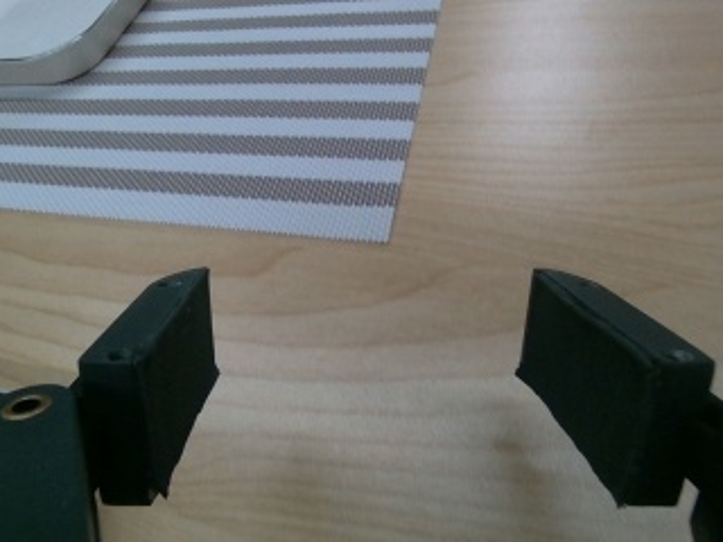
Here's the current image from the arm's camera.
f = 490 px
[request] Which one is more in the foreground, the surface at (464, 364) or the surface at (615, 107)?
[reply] surface at (464, 364)
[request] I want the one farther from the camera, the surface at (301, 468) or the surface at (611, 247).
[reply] surface at (611, 247)
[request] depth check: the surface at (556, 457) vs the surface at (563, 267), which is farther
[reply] surface at (563, 267)
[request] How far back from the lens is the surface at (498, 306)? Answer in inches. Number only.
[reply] 5.7
